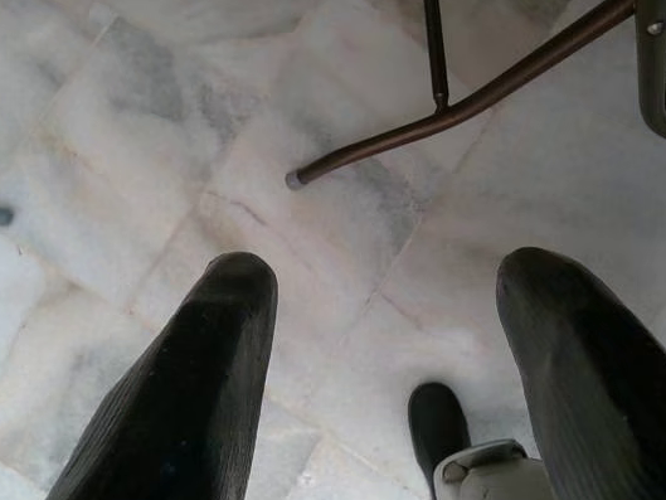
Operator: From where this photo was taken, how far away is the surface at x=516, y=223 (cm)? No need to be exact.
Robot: 68 cm
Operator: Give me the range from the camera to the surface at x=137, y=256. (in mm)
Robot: 727 mm
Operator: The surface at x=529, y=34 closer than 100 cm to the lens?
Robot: Yes
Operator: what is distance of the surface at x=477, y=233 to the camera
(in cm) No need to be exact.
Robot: 68 cm
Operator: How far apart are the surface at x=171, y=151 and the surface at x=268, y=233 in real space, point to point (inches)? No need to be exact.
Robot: 7 in
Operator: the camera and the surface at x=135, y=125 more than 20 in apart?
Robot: Yes
